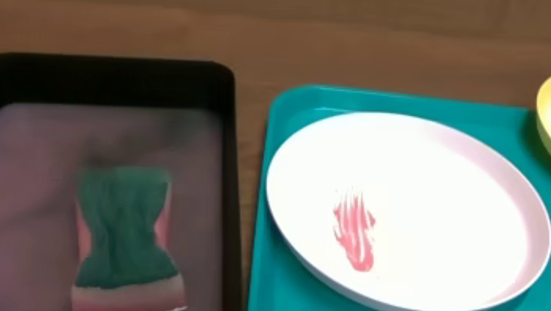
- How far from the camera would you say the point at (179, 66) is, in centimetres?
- It's about 40 centimetres away.
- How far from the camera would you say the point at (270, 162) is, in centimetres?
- It's about 35 centimetres away.
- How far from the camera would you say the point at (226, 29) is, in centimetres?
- It's about 56 centimetres away.
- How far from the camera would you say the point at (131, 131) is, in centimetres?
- It's about 39 centimetres away.
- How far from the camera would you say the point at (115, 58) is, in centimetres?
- It's about 40 centimetres away.
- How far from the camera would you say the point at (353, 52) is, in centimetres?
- It's about 54 centimetres away.
